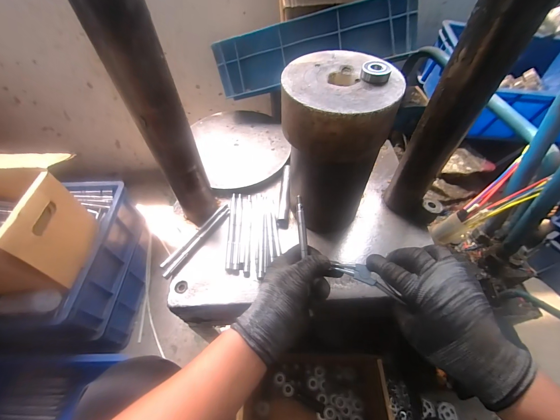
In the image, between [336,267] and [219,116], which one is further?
[219,116]

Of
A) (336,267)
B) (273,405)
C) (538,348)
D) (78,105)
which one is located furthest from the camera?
(78,105)

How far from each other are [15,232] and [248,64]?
54.4 centimetres

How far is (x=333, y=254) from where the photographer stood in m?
0.453

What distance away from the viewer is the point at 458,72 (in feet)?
0.993

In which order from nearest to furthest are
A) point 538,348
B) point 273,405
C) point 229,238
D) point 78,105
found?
point 229,238 < point 273,405 < point 538,348 < point 78,105

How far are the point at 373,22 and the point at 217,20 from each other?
45.1cm

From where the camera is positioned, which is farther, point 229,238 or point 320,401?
point 320,401

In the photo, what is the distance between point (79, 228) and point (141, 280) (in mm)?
297

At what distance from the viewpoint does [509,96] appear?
0.577m

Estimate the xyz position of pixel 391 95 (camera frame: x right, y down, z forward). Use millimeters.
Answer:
(124, -128, 290)

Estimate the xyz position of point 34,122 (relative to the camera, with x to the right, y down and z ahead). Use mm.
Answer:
(-884, -315, 933)

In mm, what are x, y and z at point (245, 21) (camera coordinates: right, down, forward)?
(-98, -528, 727)

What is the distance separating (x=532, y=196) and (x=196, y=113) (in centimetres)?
95.6

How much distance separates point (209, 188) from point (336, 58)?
0.286m

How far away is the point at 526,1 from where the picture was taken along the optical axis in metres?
0.236

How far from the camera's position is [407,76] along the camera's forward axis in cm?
70.0

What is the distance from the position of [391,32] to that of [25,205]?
2.529ft

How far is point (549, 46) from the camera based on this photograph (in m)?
0.692

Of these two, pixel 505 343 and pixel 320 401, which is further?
pixel 320 401

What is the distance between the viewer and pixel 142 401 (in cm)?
26.2

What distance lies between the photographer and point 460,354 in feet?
0.821

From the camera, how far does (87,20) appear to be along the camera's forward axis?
0.238 m
